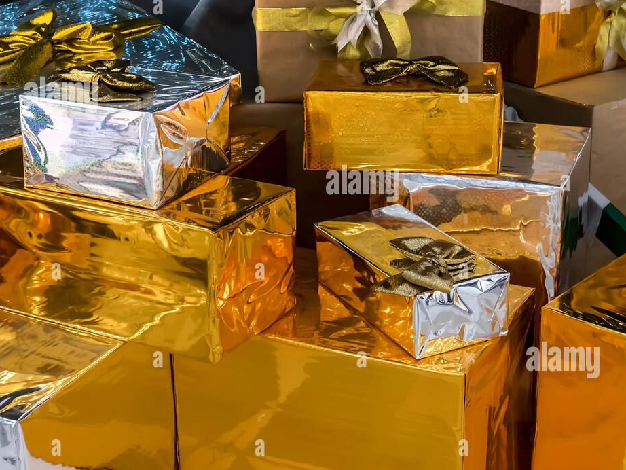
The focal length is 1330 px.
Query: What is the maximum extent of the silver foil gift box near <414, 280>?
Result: about 0.21 m
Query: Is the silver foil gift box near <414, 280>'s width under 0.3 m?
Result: yes
